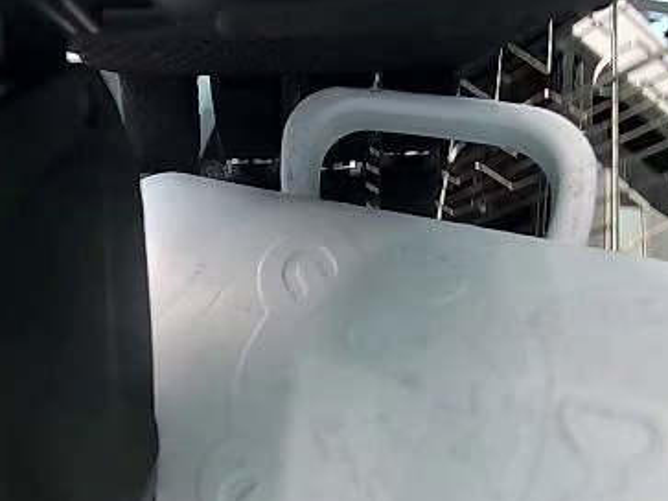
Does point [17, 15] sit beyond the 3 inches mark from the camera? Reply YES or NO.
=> NO
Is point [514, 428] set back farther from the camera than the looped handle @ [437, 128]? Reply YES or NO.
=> NO
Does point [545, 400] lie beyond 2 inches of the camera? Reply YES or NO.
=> YES
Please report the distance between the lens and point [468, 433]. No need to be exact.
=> 3 inches
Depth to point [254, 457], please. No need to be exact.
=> 3 inches
